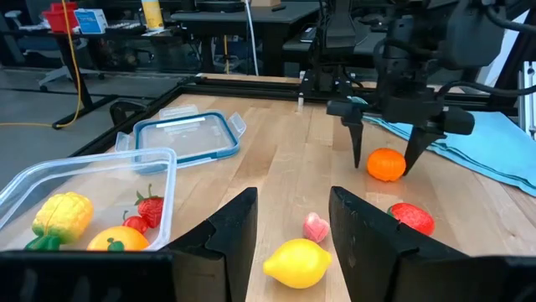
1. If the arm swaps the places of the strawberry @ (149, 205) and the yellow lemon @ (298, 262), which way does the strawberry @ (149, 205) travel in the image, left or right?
right
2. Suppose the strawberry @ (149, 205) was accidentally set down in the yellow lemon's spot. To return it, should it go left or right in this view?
left
